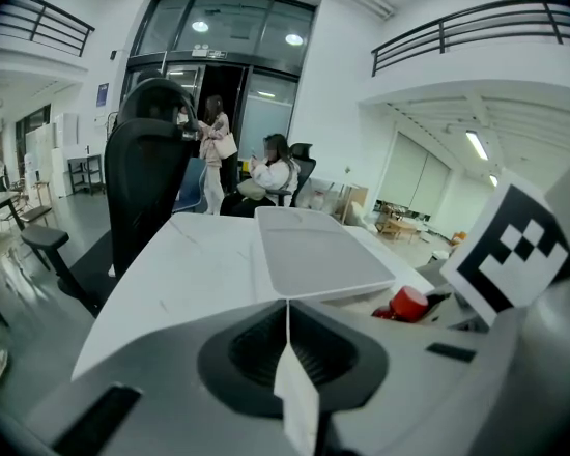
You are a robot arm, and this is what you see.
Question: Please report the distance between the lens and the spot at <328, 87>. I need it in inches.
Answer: approximately 85.8 inches

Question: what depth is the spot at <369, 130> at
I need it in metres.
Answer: approximately 2.652 metres

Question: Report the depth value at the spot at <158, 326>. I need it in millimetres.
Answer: approximately 154 millimetres

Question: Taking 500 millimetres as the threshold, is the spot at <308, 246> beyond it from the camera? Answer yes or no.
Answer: no

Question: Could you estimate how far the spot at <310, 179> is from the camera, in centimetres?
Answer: approximately 260.6 centimetres

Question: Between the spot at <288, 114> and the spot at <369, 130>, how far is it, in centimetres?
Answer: approximately 168.1 centimetres

